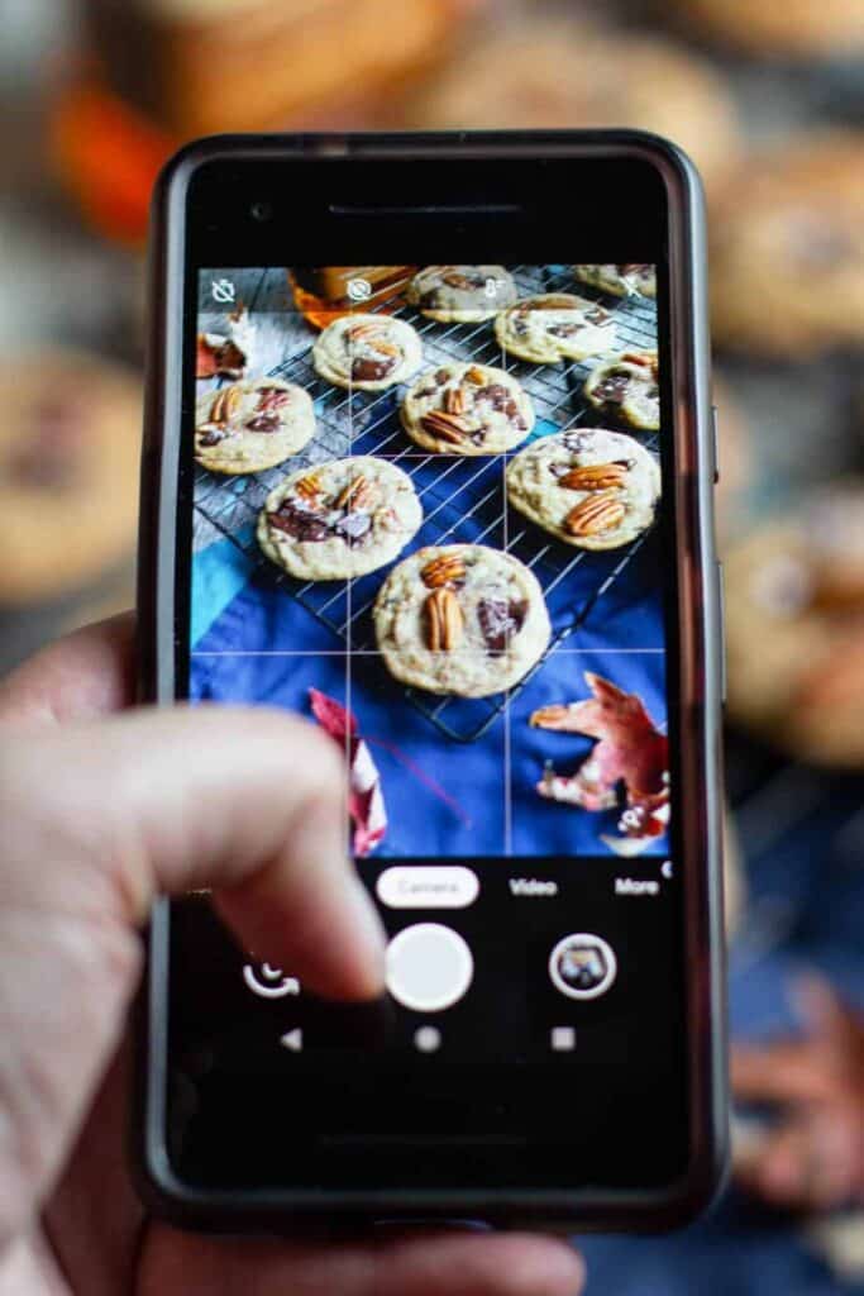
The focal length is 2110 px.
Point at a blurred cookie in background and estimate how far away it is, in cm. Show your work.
Pixel: (583, 90)
Opposite edges: (438, 74), (731, 105)
Size in pixels = sqrt((731 - 438)^2 + (105 - 74)^2) = 295 px
Physical size: about 6.8 cm
Distance = focal length * physical size / size in pixels = 2110 * 6.8 / 295 = 48.6 cm
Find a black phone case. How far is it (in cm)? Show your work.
Pixel: (692, 706)
Opposite edges: (443, 139), (467, 1211)
Size in pixels = sqrt((467 - 443)^2 + (1211 - 139)^2) = 1072 px
Physical size: about 15.2 cm
Distance = focal length * physical size / size in pixels = 2110 * 15.2 / 1072 = 29.9 cm
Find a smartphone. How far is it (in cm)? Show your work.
Pixel: (448, 667)
Opposite edges: (425, 139), (472, 1211)
Size in pixels = sqrt((472 - 425)^2 + (1211 - 139)^2) = 1073 px
Physical size: about 15.3 cm
Distance = focal length * physical size / size in pixels = 2110 * 15.3 / 1073 = 30.1 cm
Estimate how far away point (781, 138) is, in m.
0.49
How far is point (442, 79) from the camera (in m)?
0.49
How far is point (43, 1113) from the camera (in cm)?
24.1
